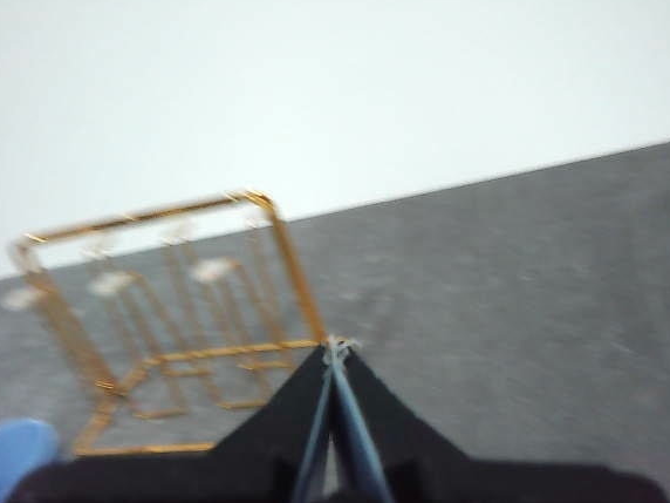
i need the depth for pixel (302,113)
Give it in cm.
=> The depth of pixel (302,113) is 75.5 cm.
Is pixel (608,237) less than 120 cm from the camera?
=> yes
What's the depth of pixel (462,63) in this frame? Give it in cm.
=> The range from the camera to pixel (462,63) is 69.5 cm.
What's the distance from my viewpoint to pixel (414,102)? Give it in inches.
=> The distance from the camera to pixel (414,102) is 28.6 in.
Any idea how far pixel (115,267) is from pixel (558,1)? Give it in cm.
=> The actual distance between pixel (115,267) and pixel (558,1) is close to 74.1 cm.
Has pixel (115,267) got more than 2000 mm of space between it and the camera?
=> no
